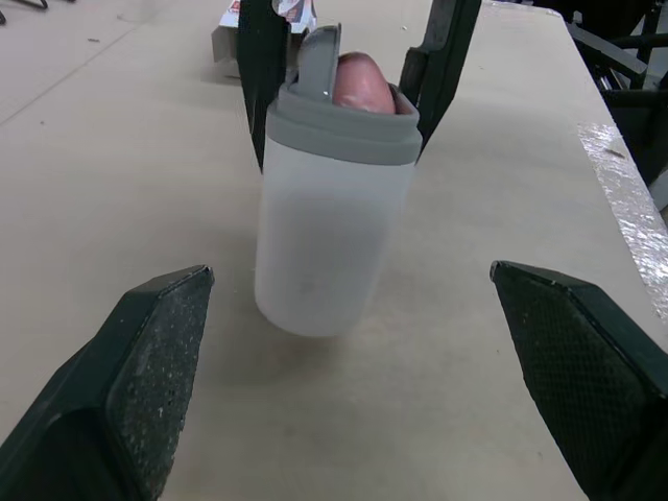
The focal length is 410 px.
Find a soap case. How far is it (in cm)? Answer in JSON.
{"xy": [329, 208], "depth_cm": 11.7}
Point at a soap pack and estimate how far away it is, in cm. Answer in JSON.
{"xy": [224, 41], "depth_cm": 28.1}
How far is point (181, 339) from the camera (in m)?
0.08
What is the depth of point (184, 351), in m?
0.08
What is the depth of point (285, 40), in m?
0.13
